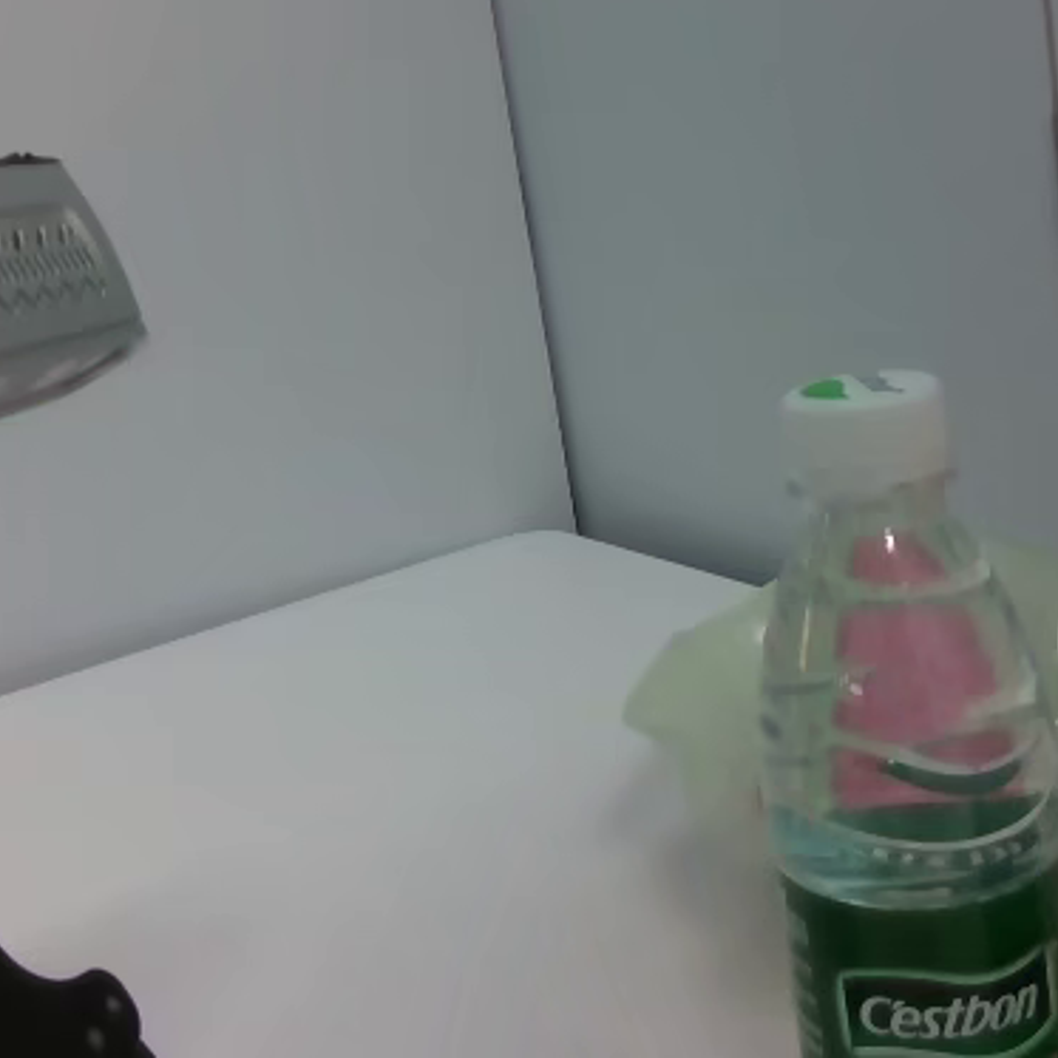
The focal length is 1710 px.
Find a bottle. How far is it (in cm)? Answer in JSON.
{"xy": [911, 747], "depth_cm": 33.5}
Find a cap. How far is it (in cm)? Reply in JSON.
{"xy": [860, 435], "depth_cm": 33.1}
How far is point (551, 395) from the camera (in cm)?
99.0
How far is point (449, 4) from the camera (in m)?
0.93
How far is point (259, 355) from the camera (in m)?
0.90
